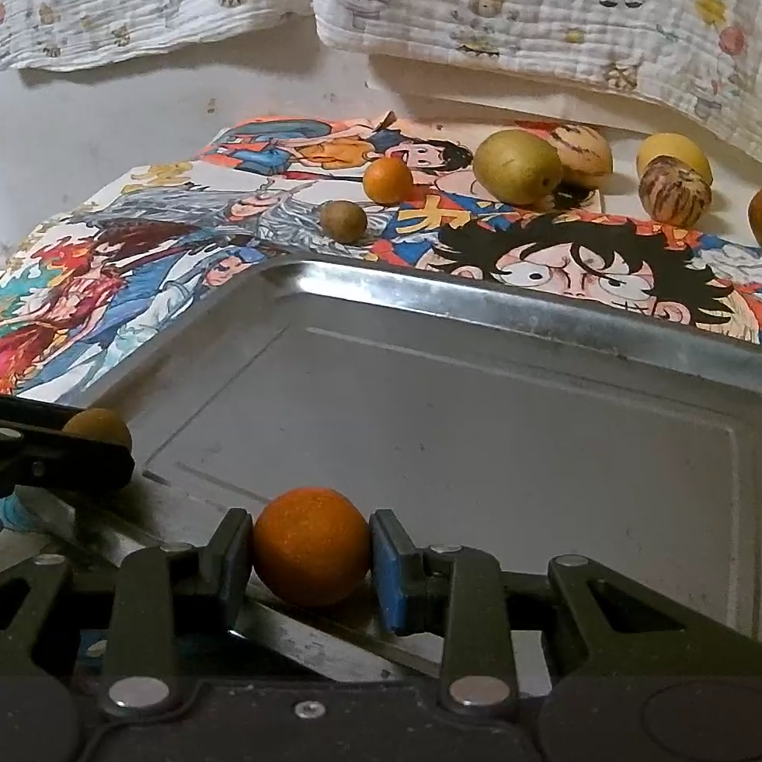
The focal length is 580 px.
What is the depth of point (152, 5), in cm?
53.7
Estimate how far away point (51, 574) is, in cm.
8.0
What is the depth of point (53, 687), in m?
0.053
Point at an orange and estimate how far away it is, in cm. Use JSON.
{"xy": [312, 545], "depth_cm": 13.4}
